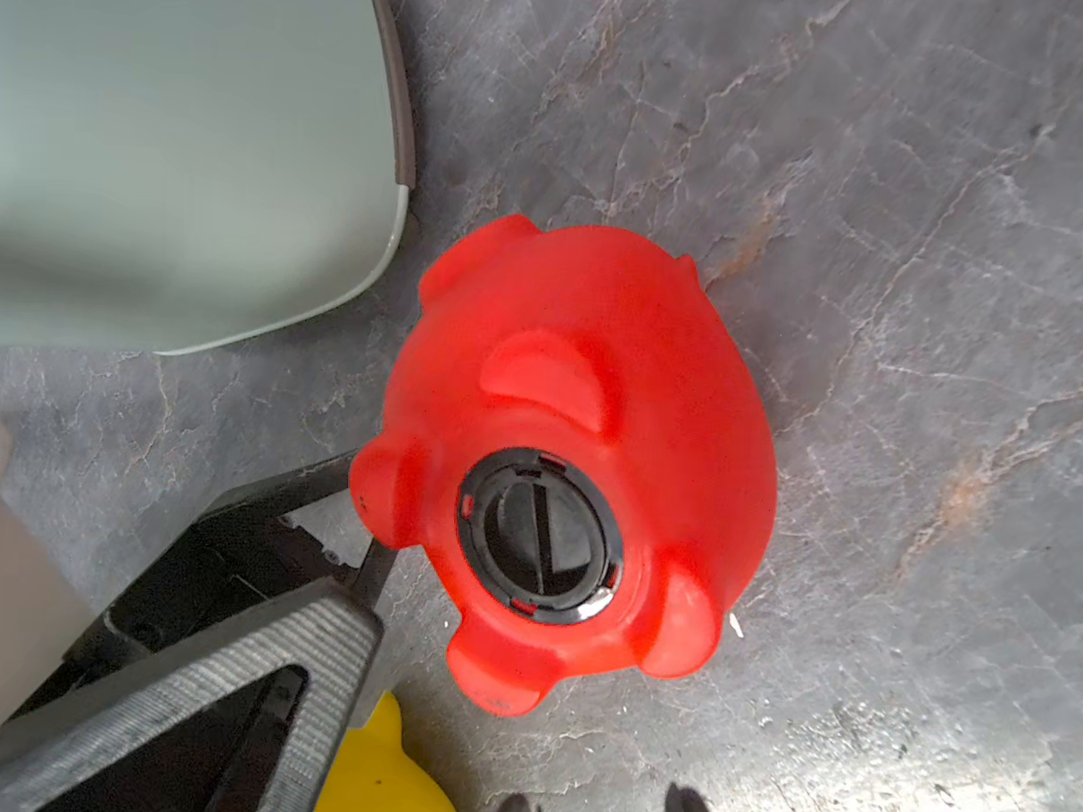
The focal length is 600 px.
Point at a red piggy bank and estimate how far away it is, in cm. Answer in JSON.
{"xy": [573, 464], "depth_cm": 13.1}
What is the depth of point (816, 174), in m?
0.187
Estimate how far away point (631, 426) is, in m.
0.126
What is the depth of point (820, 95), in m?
0.184
